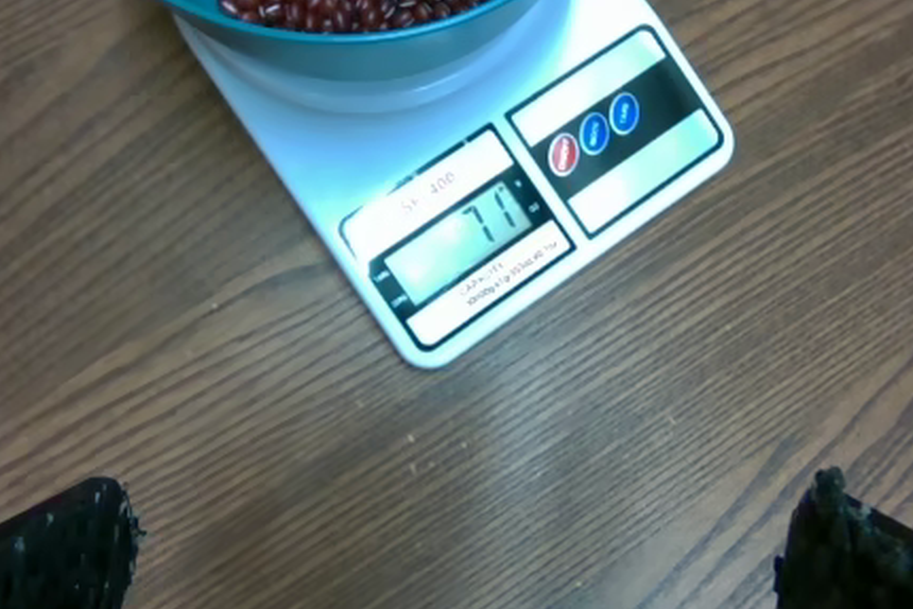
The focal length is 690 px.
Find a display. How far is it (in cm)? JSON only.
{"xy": [485, 221], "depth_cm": 24.8}
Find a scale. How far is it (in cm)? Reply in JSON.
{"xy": [476, 170], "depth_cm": 24.9}
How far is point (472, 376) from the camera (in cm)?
25.7
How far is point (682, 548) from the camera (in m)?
0.25
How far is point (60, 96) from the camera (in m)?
0.26
